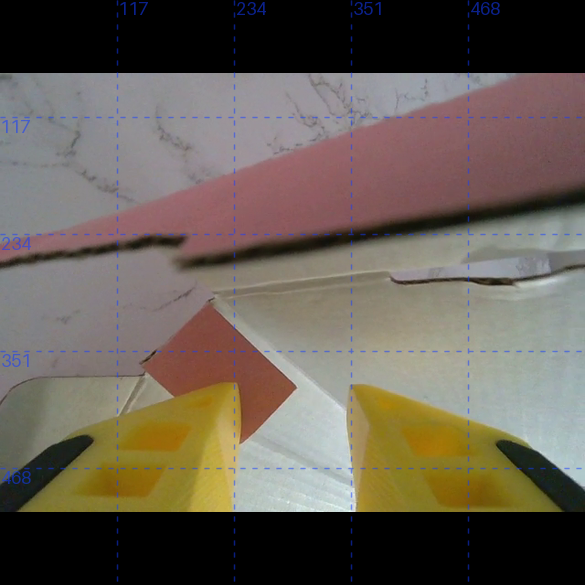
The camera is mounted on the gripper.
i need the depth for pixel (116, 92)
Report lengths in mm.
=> 130 mm.
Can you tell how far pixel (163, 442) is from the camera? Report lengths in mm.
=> 72 mm.
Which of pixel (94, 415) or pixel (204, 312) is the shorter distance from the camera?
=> Pixel (204, 312).
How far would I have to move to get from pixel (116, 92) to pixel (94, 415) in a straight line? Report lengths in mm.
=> 115 mm.
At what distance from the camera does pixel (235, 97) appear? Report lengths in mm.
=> 164 mm.
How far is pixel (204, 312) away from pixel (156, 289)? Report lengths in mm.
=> 54 mm.
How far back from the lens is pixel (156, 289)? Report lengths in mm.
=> 136 mm.
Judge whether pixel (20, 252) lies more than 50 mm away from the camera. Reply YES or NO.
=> YES.
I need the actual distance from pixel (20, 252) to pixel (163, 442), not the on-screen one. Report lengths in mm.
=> 80 mm.
